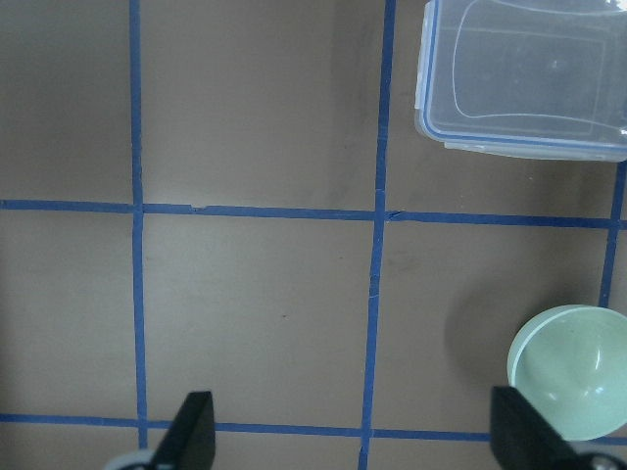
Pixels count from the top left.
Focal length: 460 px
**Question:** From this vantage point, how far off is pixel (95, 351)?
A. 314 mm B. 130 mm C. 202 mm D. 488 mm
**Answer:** D

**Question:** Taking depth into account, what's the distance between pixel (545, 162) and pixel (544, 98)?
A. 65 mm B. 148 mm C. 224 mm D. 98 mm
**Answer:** D

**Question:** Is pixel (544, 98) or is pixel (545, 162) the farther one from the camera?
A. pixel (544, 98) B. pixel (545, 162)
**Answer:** B

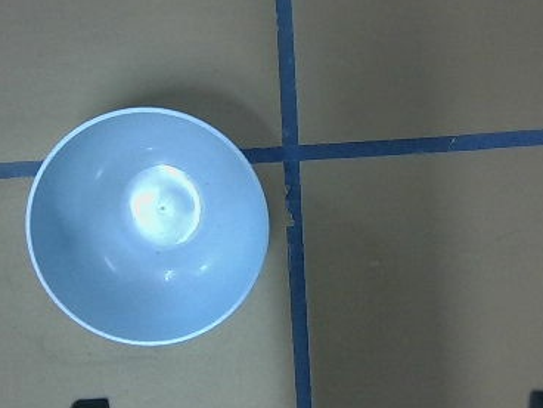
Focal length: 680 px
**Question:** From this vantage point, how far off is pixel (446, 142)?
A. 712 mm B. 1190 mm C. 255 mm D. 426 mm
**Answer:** D

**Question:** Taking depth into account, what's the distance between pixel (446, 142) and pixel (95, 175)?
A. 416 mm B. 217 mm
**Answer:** B

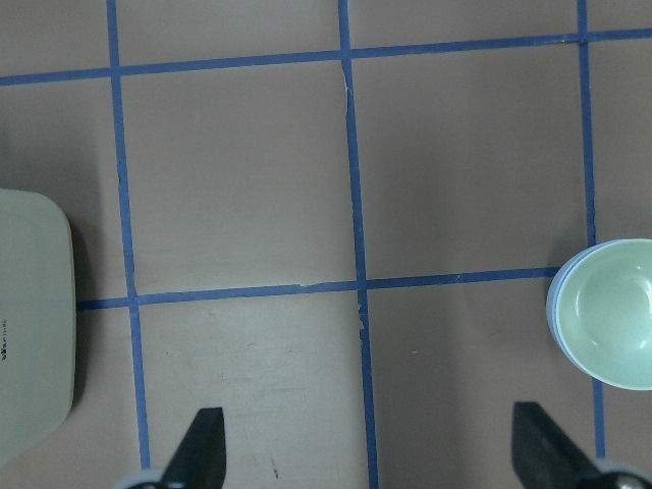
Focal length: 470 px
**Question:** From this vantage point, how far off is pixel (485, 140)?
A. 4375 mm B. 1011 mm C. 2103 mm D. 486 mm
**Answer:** D

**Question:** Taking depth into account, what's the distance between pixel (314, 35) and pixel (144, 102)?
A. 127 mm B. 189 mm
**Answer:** B

